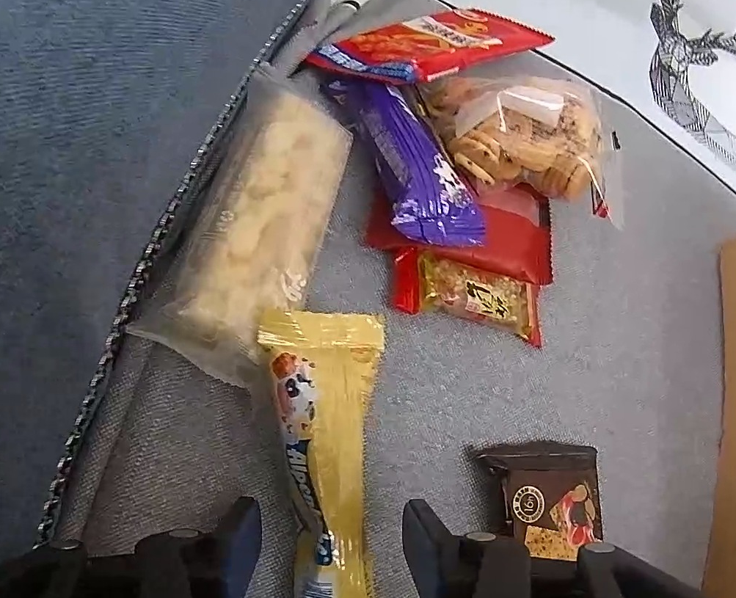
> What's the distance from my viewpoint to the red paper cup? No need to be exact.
This image doesn't seem to have a red paper cup in it.
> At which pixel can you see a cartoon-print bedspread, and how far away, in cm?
I can't answer that: there isn't a cartoon-print bedspread in the photo.
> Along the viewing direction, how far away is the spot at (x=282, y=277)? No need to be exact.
17 centimeters
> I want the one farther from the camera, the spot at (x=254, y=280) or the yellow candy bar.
the spot at (x=254, y=280)
